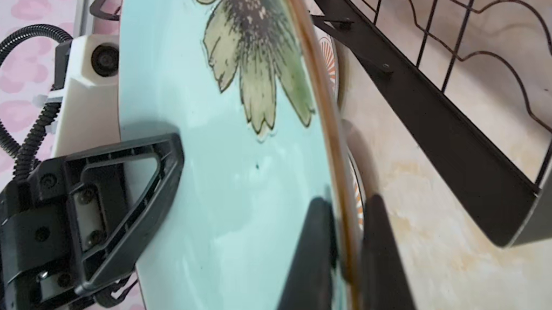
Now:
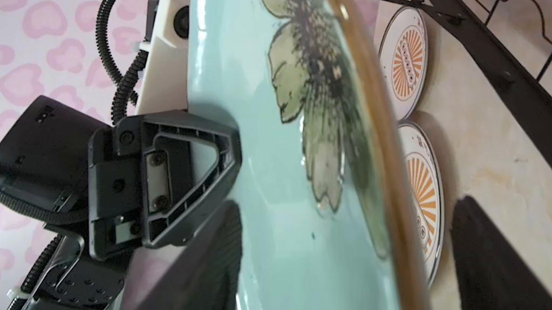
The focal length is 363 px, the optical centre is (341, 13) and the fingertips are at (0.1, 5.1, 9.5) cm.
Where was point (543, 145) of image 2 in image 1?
[413, 123]
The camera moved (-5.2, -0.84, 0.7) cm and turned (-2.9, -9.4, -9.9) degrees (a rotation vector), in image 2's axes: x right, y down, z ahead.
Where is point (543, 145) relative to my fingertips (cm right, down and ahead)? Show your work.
Same point in image 1: (413, 123)
Lens distortion: small
With the camera's turn undone = (413, 123) rotated by (2.9, 9.4, 9.9) degrees = (456, 124)
Shift in x = 456 - 543 = -87 px
Pixels from centre = 456 - 341 = 115 px
Depth = (focal length · move right - pixels from centre · move ahead) / shift = (363 · (-5.2) - 115 · 0.7) / (-87) = (-1887.6 - 80.5) / (-87) = -1968.1 / (-87) = 22.6 cm
Right of the camera ≈ 12.6 cm
Down from the camera ≈ 7.7 cm
Offset = (right, down, depth) - fingertips = (12.6, 7.7, 22.6) - (0.1, 5.1, 9.5) = (12.5, 2.6, 13.1) cm
Would the fingertips close on that exact spot? no
